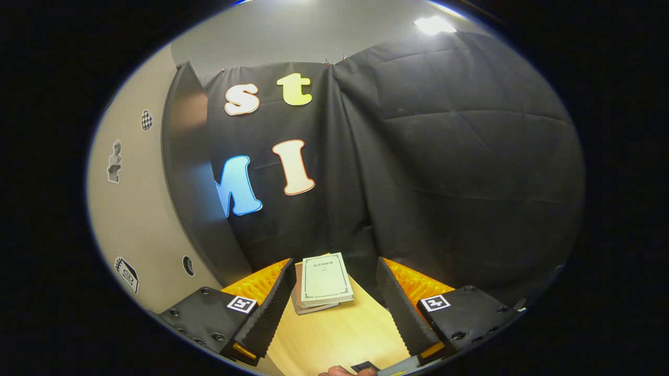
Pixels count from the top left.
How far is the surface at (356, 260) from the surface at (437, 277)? Around 47.7 centimetres
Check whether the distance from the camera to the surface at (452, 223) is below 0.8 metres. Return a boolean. True
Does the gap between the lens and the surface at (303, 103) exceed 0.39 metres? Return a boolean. True
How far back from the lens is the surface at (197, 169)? Around 32.9 centimetres
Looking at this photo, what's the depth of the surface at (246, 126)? Around 68.0 centimetres
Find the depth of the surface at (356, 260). Around 88.2 centimetres
